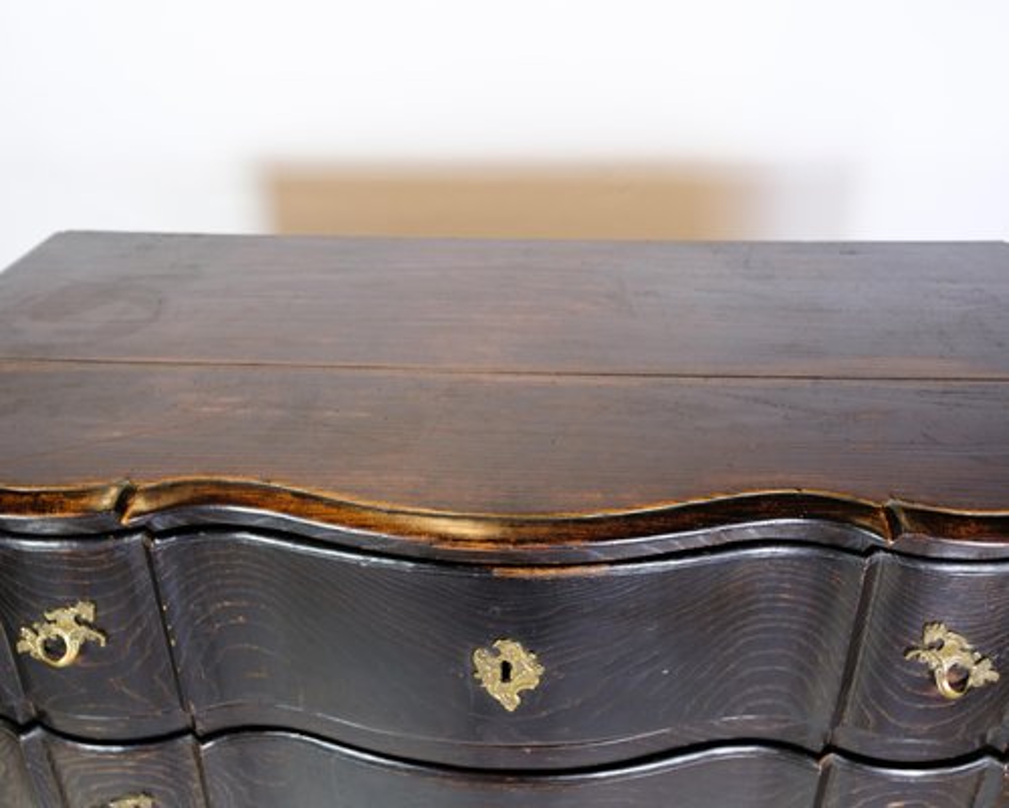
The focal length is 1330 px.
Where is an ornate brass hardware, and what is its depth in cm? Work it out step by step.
Location: (953, 661)
Edges: (923, 639), (983, 685)
Size in the image = sqrt((983 - 923)**2 + (685 - 639)**2) = 76 px
Actual size ~ 6.6 cm
Distance = focal length * actual size / size in the image = 1330 * 6.6 / 76 = 115.5 cm
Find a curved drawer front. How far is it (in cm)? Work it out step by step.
Location: (562, 619)
Edges: (174, 637), (840, 661)
Size in the image = sqrt((840 - 174)**2 + (661 - 637)**2) = 666 px
Actual size ~ 59.3 cm
Distance = focal length * actual size / size in the image = 1330 * 59.3 / 666 = 118.4 cm
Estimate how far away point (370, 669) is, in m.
1.20
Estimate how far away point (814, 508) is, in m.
1.10
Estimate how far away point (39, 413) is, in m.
1.22
